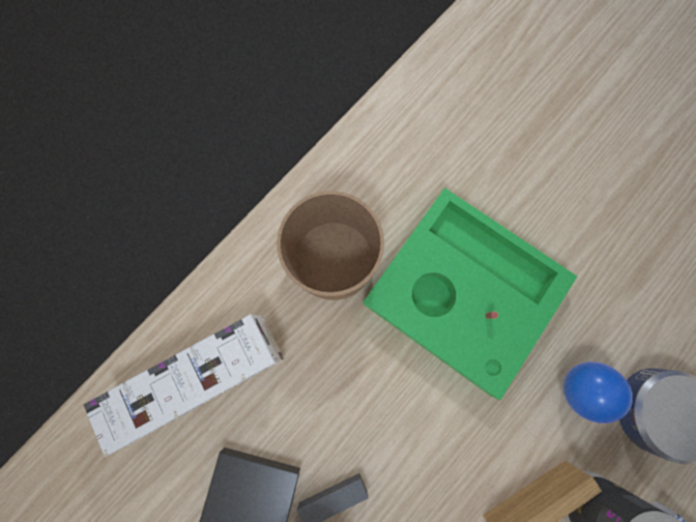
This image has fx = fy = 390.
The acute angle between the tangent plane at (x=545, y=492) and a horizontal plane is 90°.
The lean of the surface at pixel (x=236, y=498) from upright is 90°.
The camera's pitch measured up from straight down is 10°.
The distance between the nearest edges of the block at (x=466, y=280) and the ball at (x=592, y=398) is 4 centimetres.
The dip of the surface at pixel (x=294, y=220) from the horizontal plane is 89°.
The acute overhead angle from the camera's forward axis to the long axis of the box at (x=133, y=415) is 61°.
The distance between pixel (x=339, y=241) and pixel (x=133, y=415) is 26 centimetres.
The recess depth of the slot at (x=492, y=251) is 2 centimetres.
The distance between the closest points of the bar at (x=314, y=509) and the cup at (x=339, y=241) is 17 centimetres.
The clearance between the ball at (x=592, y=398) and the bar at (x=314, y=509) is 21 centimetres.
